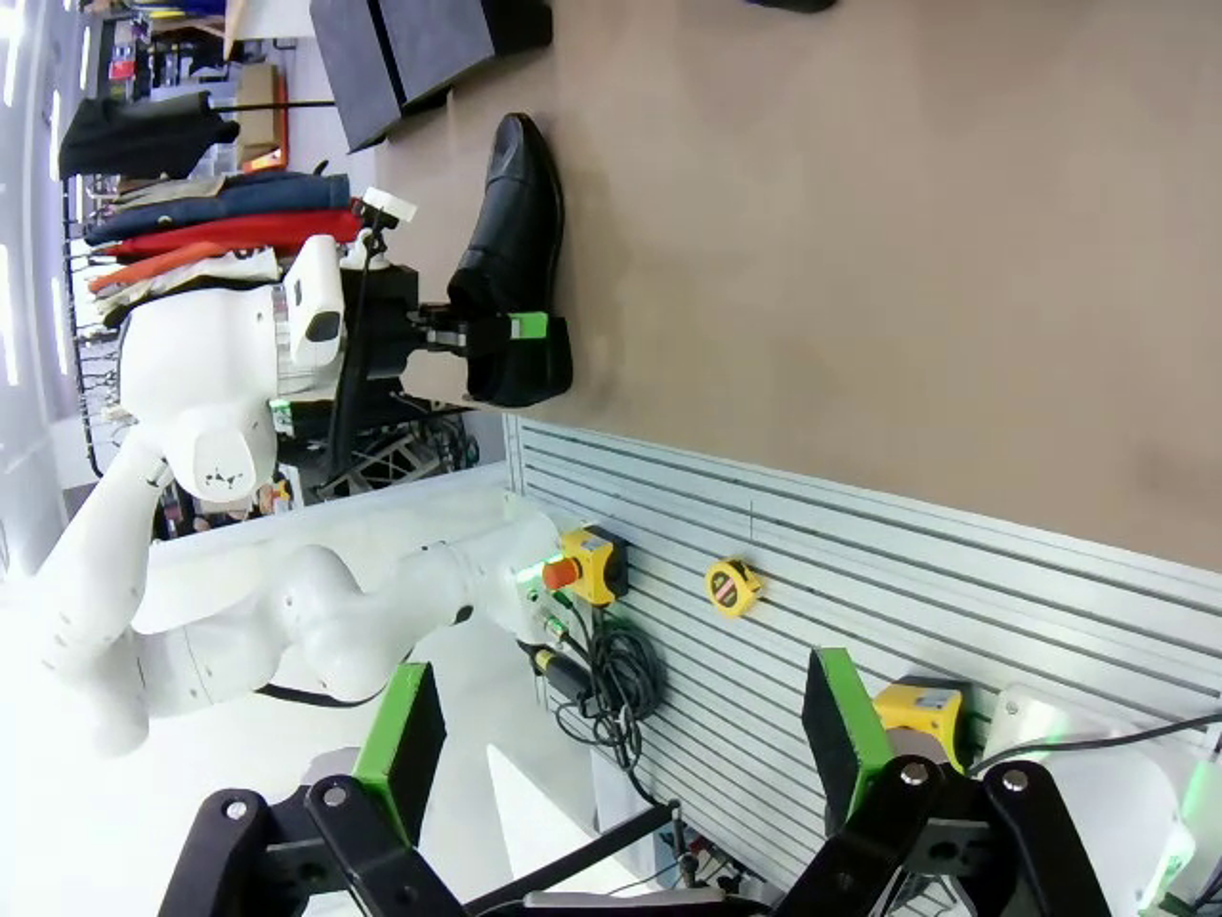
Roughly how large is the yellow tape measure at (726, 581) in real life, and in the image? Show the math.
Physical size ≈ 5.8 cm
Edge pixels: (711, 566), (749, 604)
Size in pixels = √((749 - 711)² + (604 - 566)²) = 54 px
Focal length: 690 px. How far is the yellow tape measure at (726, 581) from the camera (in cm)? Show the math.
Distance from the camera = focal length · physical size / size in pixels = 690 · 5.8 / 54 = 74.1 cm
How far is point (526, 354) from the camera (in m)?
0.61
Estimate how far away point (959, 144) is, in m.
0.31
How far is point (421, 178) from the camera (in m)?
0.83
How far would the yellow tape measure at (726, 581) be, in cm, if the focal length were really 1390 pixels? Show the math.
Distance from the camera = focal length · physical size / size in pixels = 1390 · 5.8 / 54 = 149.3 cm
